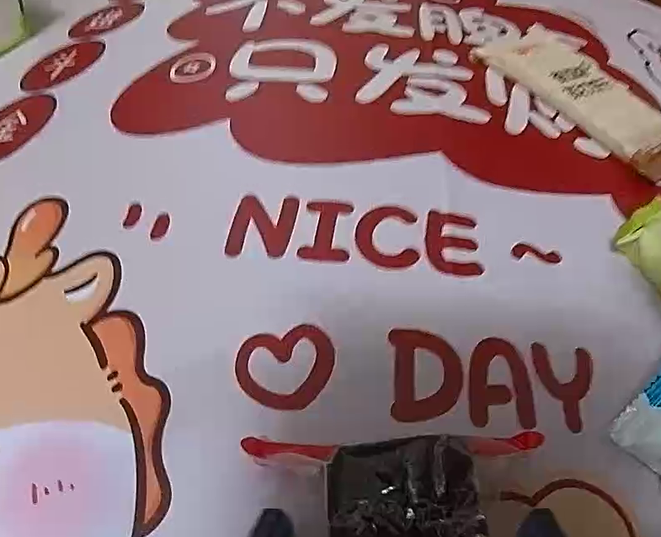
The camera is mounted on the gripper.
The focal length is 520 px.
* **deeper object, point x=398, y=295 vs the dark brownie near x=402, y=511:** Point x=398, y=295.
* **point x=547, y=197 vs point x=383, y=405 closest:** Point x=383, y=405.
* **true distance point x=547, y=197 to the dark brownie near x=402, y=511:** 15.7 centimetres.
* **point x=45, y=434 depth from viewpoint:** 13.7 centimetres.
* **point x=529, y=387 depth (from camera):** 15.3 centimetres.
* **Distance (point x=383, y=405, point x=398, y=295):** 4.1 centimetres.
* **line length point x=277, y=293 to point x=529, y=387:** 8.7 centimetres.
